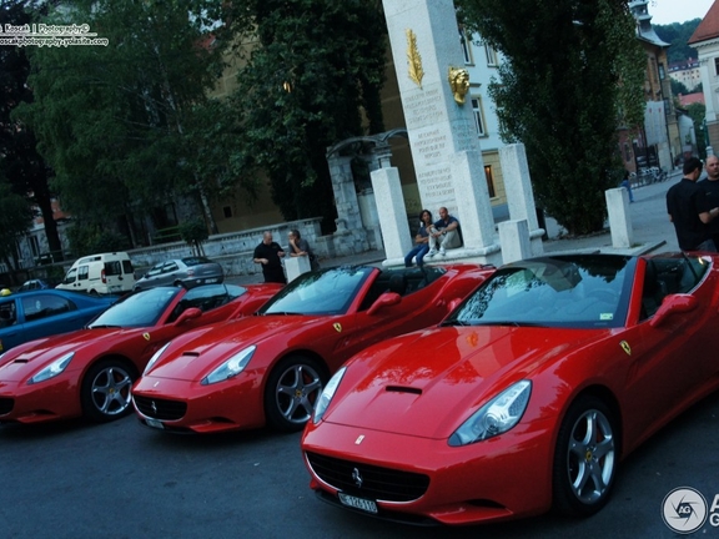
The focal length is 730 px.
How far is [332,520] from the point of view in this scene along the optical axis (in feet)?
14.2

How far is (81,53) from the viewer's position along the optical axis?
32.5 m

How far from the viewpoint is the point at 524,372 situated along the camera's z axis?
3.96m

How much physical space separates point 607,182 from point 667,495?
1498cm

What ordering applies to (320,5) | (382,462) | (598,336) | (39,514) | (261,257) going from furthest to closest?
(320,5), (261,257), (39,514), (598,336), (382,462)

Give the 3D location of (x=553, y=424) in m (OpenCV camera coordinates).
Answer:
(0.99, 0.79, 3.70)

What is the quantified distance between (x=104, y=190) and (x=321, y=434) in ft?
111

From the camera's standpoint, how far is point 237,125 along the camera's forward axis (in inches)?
1195

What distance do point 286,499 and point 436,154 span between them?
1276cm

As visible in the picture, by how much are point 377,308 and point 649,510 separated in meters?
3.32

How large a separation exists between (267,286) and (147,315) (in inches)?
74.3

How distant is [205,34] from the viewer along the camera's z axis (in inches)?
1282

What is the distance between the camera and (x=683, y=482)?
4.15 m

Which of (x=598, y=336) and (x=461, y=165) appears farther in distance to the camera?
(x=461, y=165)

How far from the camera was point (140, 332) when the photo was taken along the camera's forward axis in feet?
27.0

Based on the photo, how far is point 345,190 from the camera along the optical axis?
1133 inches

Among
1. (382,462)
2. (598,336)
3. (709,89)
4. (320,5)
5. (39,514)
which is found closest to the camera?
(382,462)

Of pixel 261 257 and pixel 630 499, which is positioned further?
pixel 261 257

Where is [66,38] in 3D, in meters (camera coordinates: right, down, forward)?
(-13.16, -10.41, 32.98)

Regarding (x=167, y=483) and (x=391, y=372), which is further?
(x=167, y=483)

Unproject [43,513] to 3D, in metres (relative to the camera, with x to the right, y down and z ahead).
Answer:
(-2.28, 1.76, 5.30)

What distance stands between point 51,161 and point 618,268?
116 ft

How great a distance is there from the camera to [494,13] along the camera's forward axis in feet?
58.8
